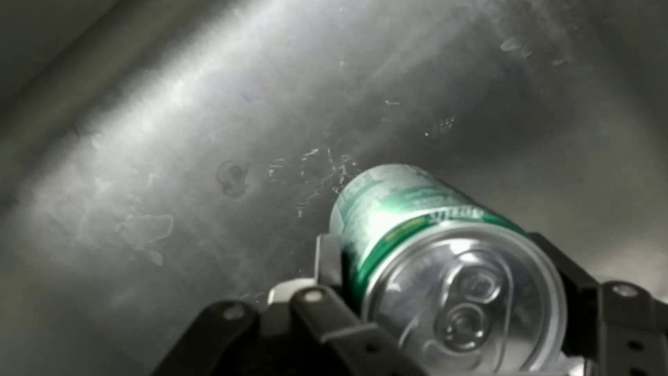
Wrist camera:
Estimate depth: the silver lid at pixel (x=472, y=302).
5.4 in
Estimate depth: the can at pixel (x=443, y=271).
5.3 in
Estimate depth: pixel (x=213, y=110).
12.4 in
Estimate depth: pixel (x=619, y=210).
13.7 in
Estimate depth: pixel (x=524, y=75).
12.8 in
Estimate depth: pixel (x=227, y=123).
12.5 in
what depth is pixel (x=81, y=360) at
12.2 in
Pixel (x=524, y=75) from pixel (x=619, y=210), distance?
4.7 in
